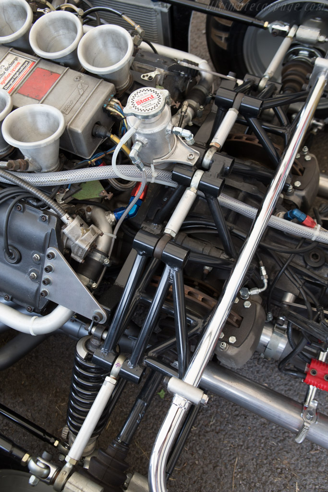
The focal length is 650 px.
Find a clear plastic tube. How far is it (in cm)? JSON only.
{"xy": [119, 148], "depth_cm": 104.6}
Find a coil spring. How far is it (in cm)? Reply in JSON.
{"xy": [85, 394], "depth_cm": 121.0}
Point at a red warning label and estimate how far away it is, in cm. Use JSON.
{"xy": [38, 83], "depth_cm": 117.4}
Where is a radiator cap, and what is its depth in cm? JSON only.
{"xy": [146, 102], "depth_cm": 104.0}
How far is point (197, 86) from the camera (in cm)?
131.4
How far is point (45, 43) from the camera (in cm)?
120.3
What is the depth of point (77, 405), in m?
1.221
